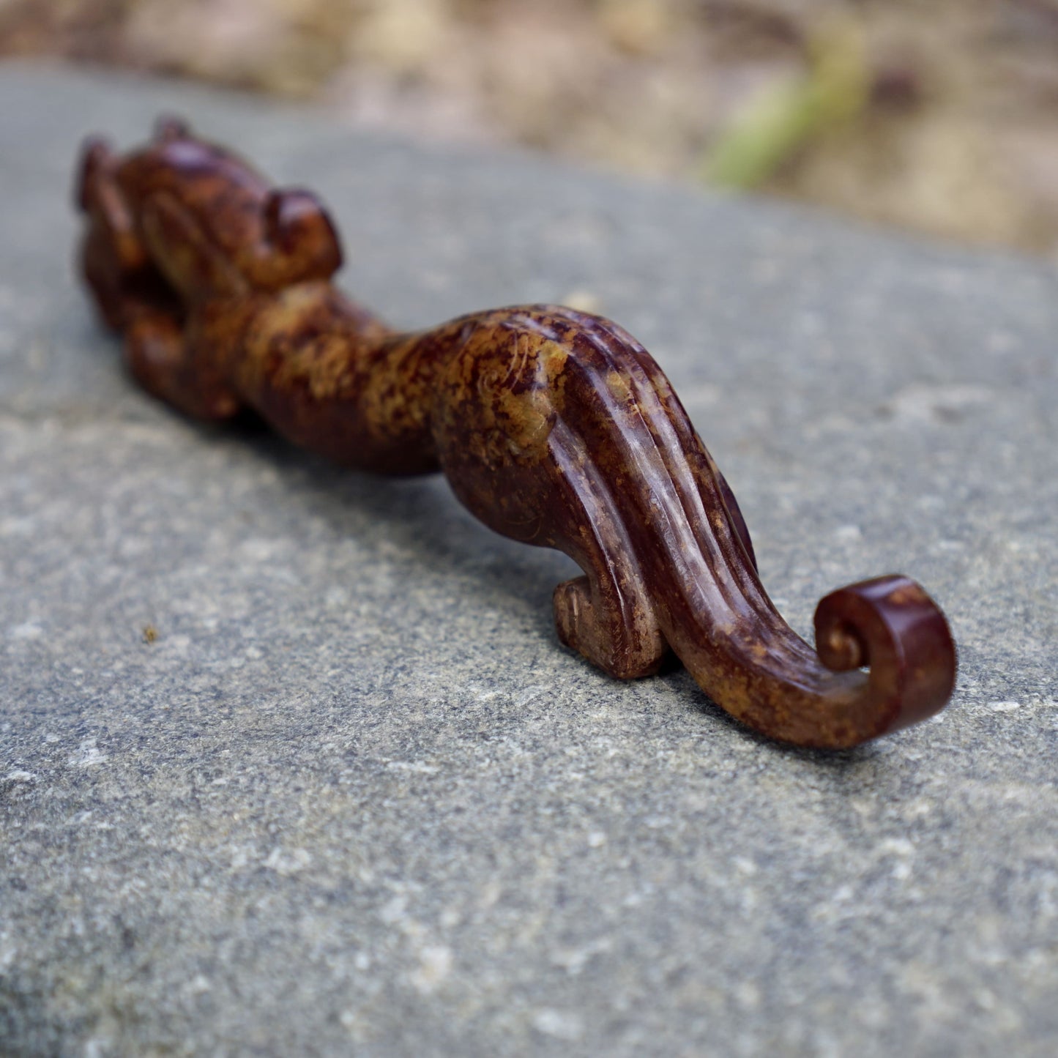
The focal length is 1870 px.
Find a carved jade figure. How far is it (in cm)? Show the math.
Location: (496, 438)
Endpoints: (83, 184), (934, 711)
Span in pixels = sqrt((934 - 83)**2 + (711 - 184)**2) = 1001 px
Physical span ~ 9.0 cm
Depth = focal length * physical span / span in pixels = 1870 * 9.0 / 1001 = 16.8 cm
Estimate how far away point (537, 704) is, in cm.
16.7
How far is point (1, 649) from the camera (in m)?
0.182
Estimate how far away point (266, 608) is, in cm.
18.8
